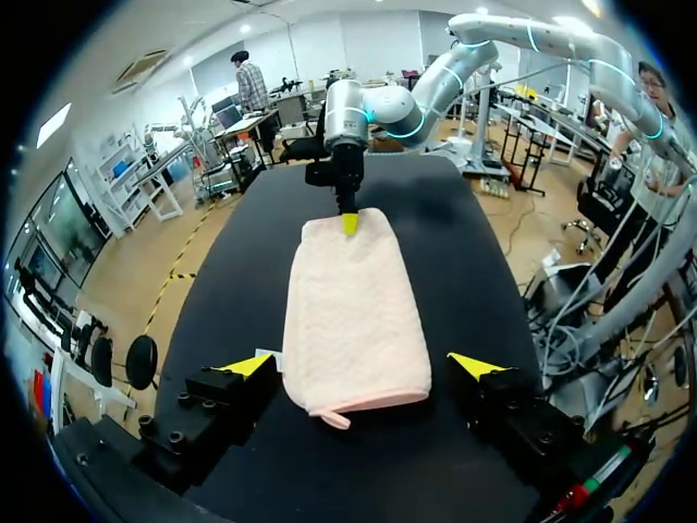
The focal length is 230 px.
depth to the towel at (353, 316): 33 cm
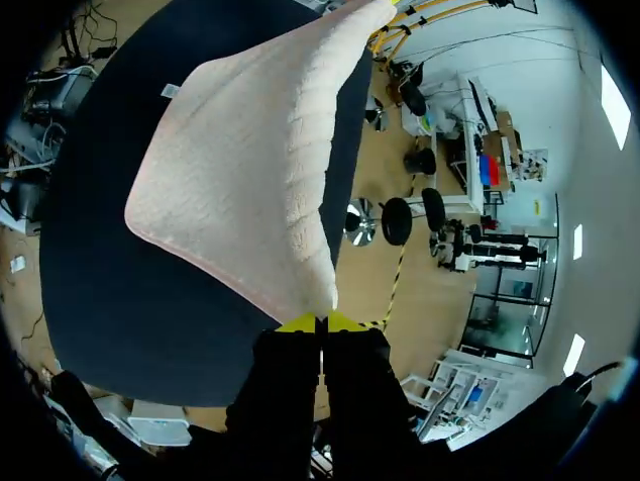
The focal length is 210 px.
depth to the spot at pixel (471, 113): 125 cm
